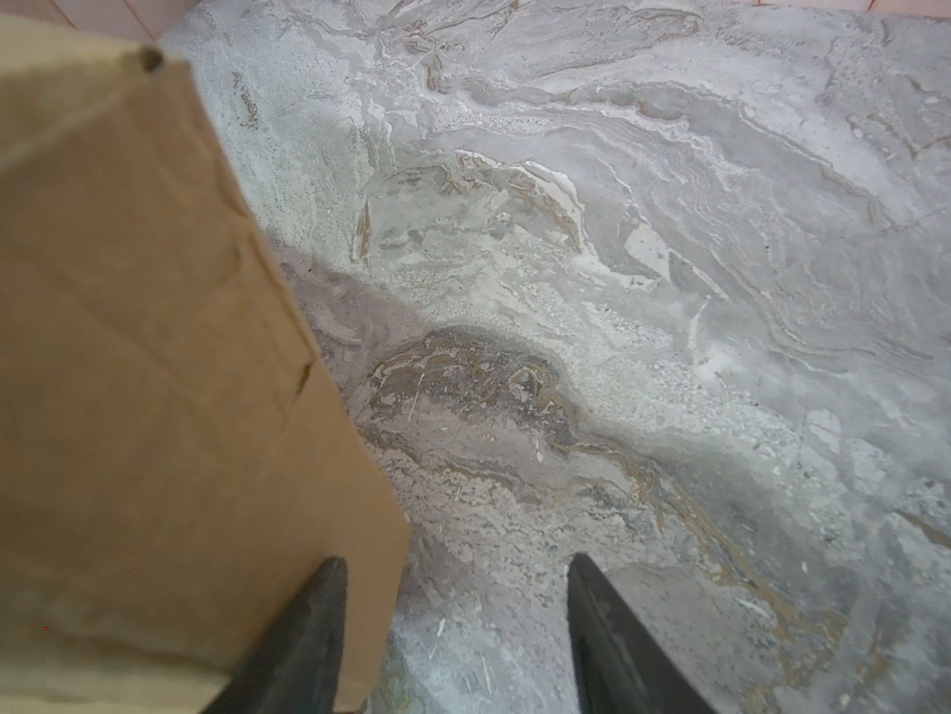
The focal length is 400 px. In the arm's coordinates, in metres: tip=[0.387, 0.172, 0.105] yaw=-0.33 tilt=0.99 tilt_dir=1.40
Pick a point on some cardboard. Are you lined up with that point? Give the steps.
Cardboard: pixel (96, 216)
Spot straight below the gripper: (501, 580)
Error right in the image ≈ -0.024 m
Error up in the image ≈ 0.035 m
Image right, in the arm's axes = (cos(yaw), sin(yaw)) = (cos(-0.33), sin(-0.33)) = (0.946, -0.324)
Image up, in the arm's axes = (-sin(yaw), cos(yaw)) = (0.324, 0.946)
Move = error right * image right + error up * image up = -0.024 * (0.946, -0.324) + 0.035 * (0.324, 0.946) = (-0.011, 0.041) m
New position = tip + move = (0.387, 0.172) + (-0.011, 0.041) = (0.376, 0.213) m
Length of the move = sqrt((-0.011)^2 + 0.041^2) = 0.042 m
Lined up (within 0.02 m)? 0.042 >= 0.02, so no
